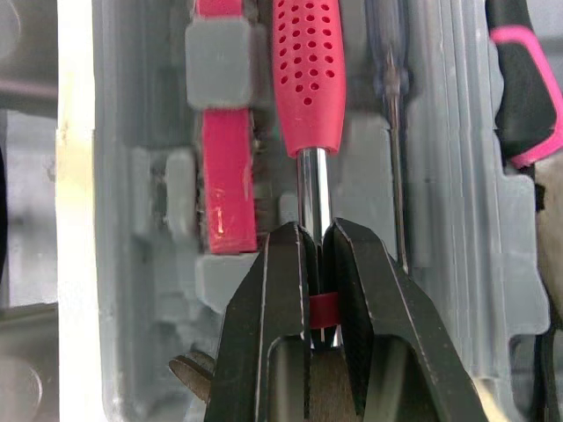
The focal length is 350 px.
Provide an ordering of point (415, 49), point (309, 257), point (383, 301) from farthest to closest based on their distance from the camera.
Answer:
1. point (415, 49)
2. point (309, 257)
3. point (383, 301)

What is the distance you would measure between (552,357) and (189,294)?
0.120 m

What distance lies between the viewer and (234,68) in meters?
0.110

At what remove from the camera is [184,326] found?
124 mm

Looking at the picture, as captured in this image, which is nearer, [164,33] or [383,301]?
[383,301]

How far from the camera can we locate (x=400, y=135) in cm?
11.1

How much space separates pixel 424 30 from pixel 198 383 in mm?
133

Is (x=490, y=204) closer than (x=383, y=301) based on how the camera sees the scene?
No

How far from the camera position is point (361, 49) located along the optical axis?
4.59 inches

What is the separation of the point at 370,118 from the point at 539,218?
6.1cm

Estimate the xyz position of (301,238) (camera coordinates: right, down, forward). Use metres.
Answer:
(0.005, 0.007, 0.087)

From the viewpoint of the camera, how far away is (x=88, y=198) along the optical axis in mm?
126

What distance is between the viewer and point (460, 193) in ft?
0.357

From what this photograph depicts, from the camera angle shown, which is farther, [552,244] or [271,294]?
[552,244]

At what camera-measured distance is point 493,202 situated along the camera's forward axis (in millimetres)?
105

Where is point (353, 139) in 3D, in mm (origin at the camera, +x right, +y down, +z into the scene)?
(24, -23, 113)

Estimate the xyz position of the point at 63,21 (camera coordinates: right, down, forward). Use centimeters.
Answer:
(-8.1, -7.0, 12.7)

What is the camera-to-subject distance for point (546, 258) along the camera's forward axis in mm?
105

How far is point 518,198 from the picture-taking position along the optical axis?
0.347 ft

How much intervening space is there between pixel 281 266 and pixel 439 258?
0.063m

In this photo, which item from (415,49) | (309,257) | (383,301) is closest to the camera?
(383,301)

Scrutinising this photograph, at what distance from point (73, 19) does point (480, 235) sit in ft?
0.529

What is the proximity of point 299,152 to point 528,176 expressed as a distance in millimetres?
73
